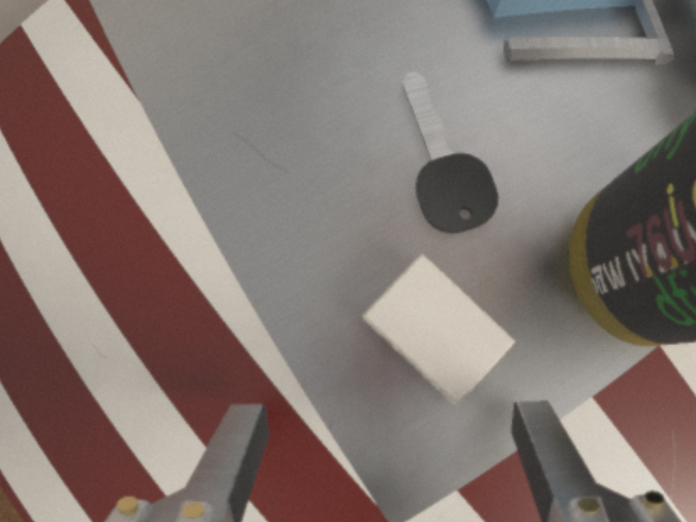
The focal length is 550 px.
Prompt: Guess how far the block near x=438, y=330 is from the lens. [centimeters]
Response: about 14.9cm

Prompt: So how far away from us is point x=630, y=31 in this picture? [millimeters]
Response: about 182mm

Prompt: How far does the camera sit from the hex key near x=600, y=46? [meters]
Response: about 0.172m

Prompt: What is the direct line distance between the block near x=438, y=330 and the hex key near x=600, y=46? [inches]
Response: about 4.7in

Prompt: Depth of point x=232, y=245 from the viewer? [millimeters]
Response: about 172mm

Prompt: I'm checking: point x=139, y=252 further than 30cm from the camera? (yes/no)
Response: no

